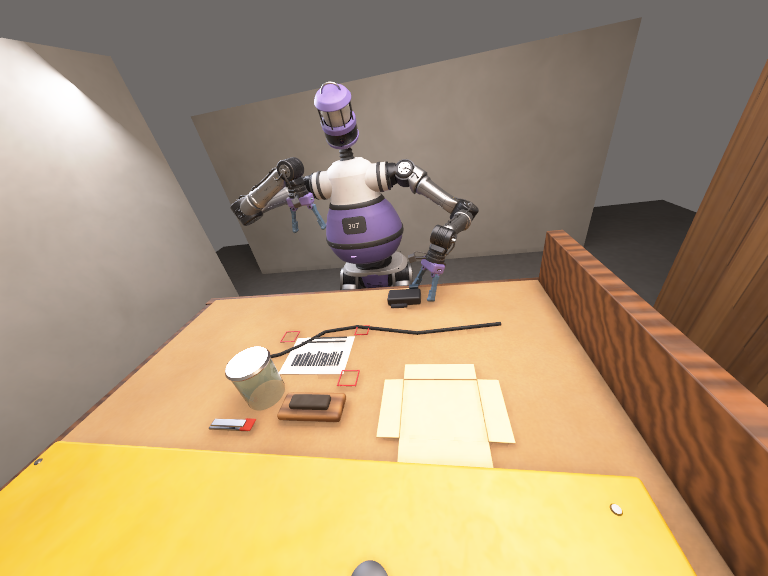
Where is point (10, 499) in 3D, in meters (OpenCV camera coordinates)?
(-0.782, 0.443, 0.564)

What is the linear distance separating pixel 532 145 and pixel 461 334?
2.09 m

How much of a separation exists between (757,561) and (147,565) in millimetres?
853

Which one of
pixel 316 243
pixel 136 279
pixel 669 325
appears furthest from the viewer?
pixel 316 243

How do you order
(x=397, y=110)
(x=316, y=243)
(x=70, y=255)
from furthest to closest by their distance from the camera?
(x=316, y=243)
(x=397, y=110)
(x=70, y=255)

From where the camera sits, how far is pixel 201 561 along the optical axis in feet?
1.41

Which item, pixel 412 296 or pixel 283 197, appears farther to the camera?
pixel 283 197

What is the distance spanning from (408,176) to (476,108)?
1386 mm

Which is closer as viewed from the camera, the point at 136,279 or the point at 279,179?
the point at 279,179

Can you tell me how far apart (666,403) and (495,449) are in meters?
0.29

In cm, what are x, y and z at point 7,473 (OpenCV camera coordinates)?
(-162.8, 80.2, 116.3)

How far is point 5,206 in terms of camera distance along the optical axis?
1.21 m

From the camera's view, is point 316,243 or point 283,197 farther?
point 316,243

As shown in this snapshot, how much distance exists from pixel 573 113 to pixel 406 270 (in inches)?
70.65

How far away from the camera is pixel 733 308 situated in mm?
1053

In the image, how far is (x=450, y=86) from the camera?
6.614ft

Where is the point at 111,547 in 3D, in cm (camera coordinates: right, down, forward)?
(-46.9, 44.7, 46.4)

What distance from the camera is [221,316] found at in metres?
1.10

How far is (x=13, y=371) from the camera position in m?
1.20

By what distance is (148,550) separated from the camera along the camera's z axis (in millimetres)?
452

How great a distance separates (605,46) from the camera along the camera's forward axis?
5.896 feet

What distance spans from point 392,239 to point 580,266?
0.83 m

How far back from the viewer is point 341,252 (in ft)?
4.55
